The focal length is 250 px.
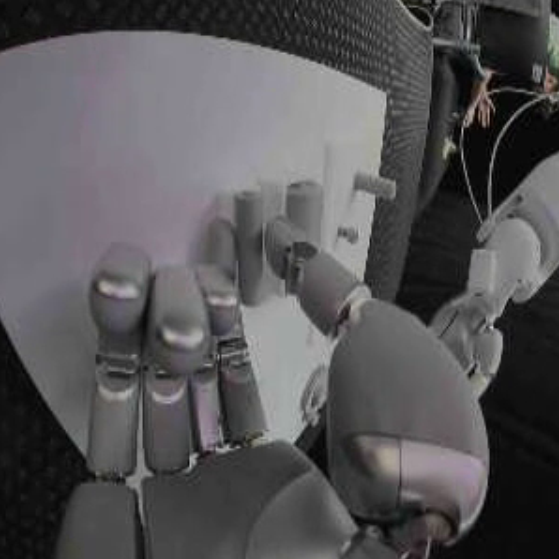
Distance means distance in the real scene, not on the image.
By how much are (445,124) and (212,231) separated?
1530mm

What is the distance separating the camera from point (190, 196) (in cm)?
11.9

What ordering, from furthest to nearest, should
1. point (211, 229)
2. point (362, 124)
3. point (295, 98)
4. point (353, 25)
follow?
1. point (362, 124)
2. point (353, 25)
3. point (295, 98)
4. point (211, 229)

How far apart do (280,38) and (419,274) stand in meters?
1.566

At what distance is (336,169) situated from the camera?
0.225 metres

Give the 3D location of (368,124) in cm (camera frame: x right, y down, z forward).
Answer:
(10.1, -14.1, 26.1)

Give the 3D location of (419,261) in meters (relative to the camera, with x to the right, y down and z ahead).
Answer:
(0.908, -0.100, 1.518)

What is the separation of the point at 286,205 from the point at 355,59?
0.169m

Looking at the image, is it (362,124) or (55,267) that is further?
(362,124)

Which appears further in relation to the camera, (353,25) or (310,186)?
(353,25)

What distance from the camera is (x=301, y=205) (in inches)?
5.73

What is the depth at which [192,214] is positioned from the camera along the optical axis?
12.3 cm

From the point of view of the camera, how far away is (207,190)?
126mm

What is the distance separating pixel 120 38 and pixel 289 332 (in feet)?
0.715

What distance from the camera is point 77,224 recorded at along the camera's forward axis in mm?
79

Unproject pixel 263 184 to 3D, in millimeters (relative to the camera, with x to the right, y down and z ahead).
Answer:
(-10, -48, 157)

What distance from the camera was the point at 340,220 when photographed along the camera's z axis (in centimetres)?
25.5

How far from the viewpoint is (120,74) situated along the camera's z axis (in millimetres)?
76

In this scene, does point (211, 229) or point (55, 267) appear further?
point (211, 229)

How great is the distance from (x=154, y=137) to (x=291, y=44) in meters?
0.110

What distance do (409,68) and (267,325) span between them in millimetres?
422

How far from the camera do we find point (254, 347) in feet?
0.652

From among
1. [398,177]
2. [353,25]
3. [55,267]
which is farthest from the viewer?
[398,177]
